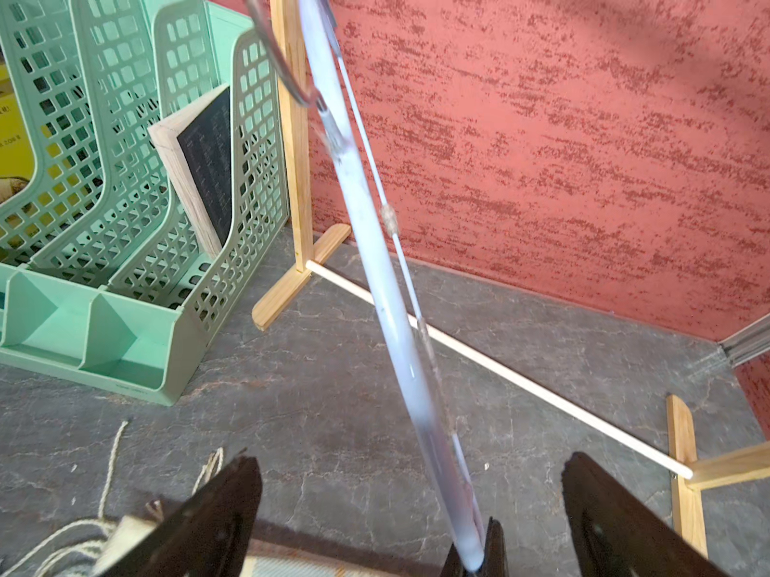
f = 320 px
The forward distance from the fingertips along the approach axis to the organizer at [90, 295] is 23.3cm.
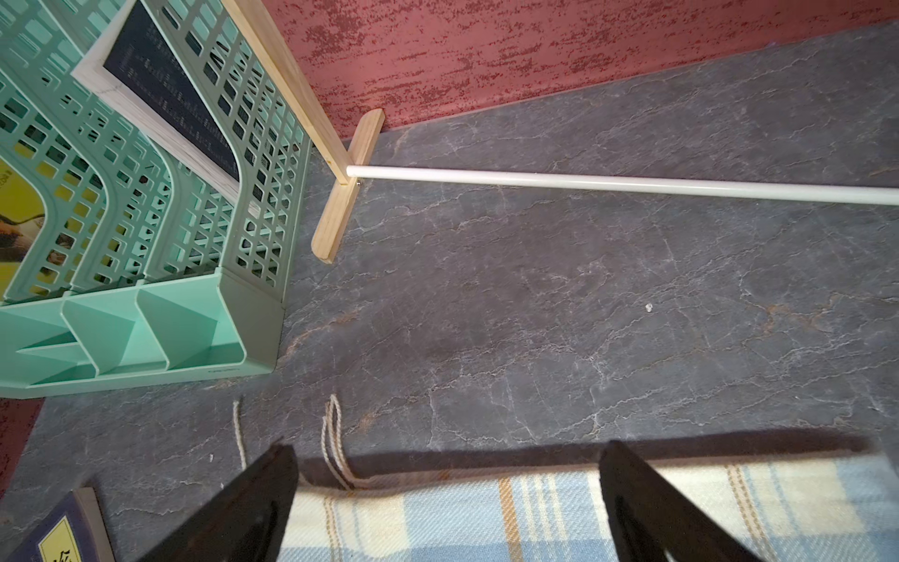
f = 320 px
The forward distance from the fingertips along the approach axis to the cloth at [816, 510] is 5.2cm.
